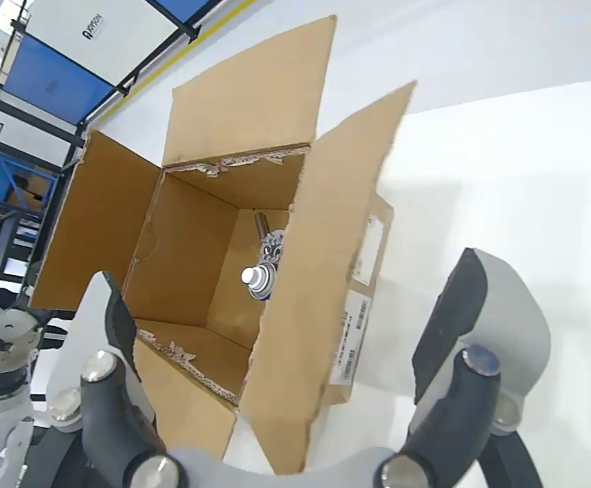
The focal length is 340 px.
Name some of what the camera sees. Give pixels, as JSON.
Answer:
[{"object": "small can", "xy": [257, 280]}]

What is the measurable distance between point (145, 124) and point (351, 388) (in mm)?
3123

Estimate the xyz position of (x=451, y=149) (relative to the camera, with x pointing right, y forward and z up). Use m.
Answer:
(0.175, 0.375, 0.102)

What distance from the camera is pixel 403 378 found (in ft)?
1.13

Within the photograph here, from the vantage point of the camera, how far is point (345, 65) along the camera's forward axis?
1454 mm

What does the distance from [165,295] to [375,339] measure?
1.079ft

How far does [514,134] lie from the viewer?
334 mm

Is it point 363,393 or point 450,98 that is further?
point 450,98

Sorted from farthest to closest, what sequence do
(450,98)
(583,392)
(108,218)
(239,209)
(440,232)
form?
(450,98), (239,209), (108,218), (440,232), (583,392)

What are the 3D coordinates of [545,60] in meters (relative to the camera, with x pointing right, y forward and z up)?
(0.700, 0.895, 0.509)

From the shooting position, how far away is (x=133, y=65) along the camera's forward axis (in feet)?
10.54

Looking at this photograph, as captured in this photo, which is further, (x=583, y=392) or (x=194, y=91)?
(x=194, y=91)

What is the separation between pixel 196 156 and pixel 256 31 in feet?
6.78

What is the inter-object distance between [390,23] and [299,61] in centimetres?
132.8

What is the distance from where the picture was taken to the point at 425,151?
0.40 m

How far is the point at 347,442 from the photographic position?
363 mm

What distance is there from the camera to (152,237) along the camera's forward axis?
507mm

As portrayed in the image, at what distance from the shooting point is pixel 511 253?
309mm
